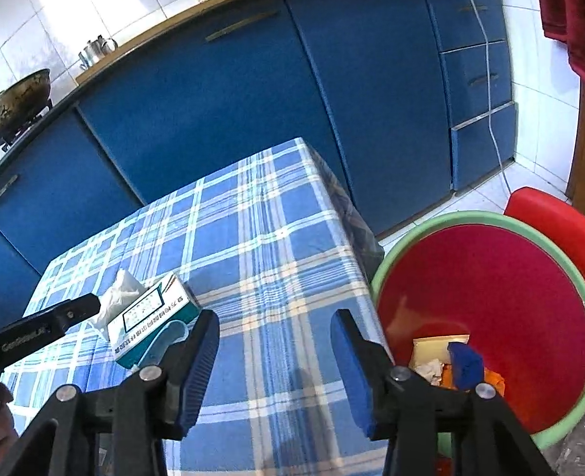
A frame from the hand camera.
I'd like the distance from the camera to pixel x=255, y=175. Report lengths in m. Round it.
That's 0.36 m.
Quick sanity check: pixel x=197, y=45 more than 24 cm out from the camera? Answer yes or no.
yes
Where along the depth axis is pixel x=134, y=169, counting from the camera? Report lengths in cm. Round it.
I'd say 55 cm.
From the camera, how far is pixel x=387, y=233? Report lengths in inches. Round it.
That's 37 in.
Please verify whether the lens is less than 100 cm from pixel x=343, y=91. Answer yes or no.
yes
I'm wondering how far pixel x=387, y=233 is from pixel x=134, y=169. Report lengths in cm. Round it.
It comes to 75 cm.
